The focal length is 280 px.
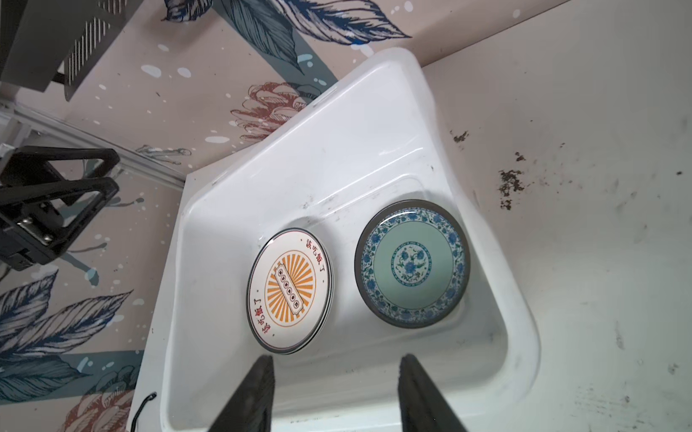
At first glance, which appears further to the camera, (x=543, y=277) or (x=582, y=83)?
(x=582, y=83)

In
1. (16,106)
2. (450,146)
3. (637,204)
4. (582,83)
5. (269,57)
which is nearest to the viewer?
(450,146)

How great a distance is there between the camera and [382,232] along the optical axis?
40.4 centimetres

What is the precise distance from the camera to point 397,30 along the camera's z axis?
1.388 feet

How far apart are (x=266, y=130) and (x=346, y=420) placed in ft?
1.896

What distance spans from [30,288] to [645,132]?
1.048 meters

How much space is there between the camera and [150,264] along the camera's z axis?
0.794 metres

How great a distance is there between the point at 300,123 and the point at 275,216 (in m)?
0.208

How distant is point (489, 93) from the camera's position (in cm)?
38.1

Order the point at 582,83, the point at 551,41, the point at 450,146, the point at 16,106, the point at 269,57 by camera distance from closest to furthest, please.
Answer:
the point at 450,146, the point at 582,83, the point at 551,41, the point at 269,57, the point at 16,106

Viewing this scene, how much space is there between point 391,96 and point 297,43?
22.1 cm

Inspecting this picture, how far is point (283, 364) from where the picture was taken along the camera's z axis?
0.443 m

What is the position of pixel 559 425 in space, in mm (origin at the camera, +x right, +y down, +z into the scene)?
(188, 174, 263)

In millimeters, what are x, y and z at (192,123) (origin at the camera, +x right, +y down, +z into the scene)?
(-358, -203, 644)

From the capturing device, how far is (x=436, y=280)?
34.7 centimetres

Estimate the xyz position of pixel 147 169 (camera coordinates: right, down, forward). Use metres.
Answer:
(-0.574, -0.128, 0.797)

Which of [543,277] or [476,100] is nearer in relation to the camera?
[543,277]

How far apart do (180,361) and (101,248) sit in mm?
533

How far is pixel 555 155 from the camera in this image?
1.050ft

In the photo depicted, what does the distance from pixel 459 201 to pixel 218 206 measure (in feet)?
1.268

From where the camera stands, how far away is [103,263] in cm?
70.6

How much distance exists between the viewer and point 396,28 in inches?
16.52

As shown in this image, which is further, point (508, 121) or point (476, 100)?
point (476, 100)
